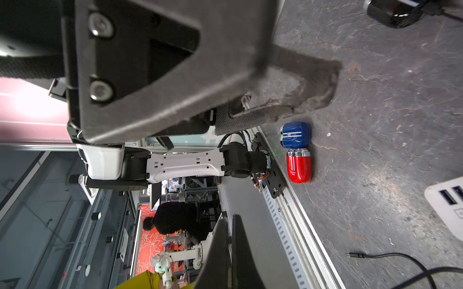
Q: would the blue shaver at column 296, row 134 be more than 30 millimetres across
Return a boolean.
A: True
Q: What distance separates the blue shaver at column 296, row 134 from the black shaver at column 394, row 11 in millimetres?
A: About 213 millimetres.
